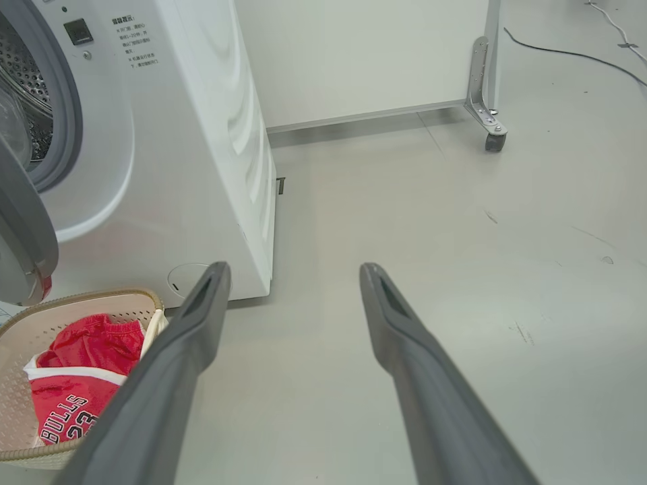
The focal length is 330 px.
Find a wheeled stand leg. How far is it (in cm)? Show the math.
Position in the image: (484, 115)
Opposite edges: (472, 53), (493, 152)
Span in pixels = √((493 - 472)² + (152 - 53)²) = 101 px
Actual span ≈ 25.0 cm
Distance = focal length × actual span / span in pixels = 330 × 25.0 / 101 = 81.7 cm
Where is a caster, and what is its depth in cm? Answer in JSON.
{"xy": [495, 140], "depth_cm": 78.8}
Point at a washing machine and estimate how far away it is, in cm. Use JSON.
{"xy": [64, 170], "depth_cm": 41.8}
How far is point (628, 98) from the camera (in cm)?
87.7
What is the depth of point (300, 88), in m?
0.885
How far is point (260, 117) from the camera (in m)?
0.731
